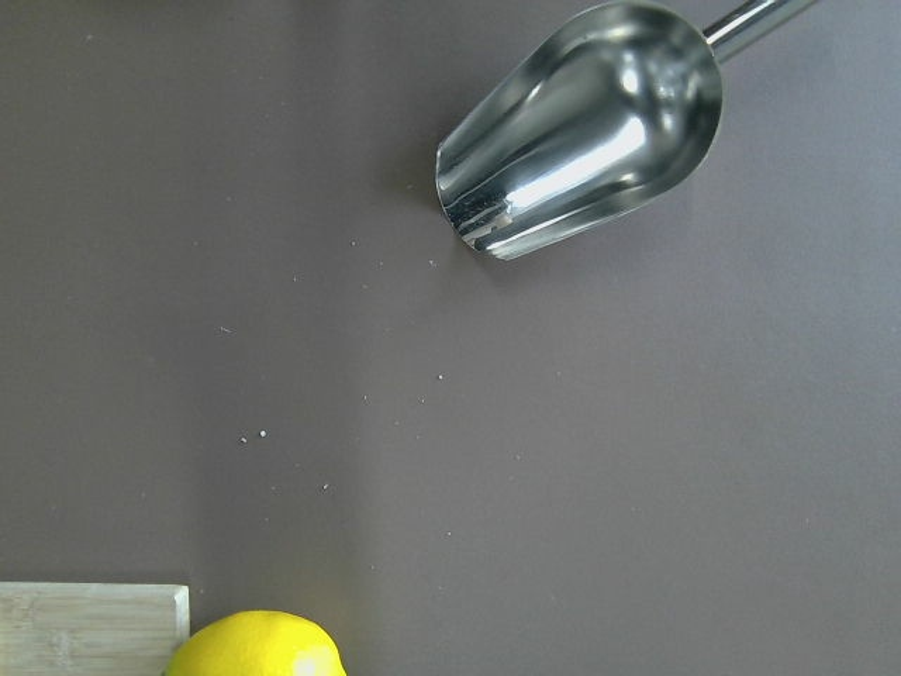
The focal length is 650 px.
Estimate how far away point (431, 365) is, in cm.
35.8
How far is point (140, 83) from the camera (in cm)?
35.3
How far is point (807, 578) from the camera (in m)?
0.362
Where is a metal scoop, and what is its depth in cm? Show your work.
Pixel: (606, 119)
Opposite edges: (556, 31), (688, 173)
Span in pixels = √((688 − 556)² + (173 − 31)²) = 194 px
True span ≈ 9.6 cm
Distance from the camera = focal length × true span ÷ span in pixels = 650 × 9.6 ÷ 194 = 32.2 cm
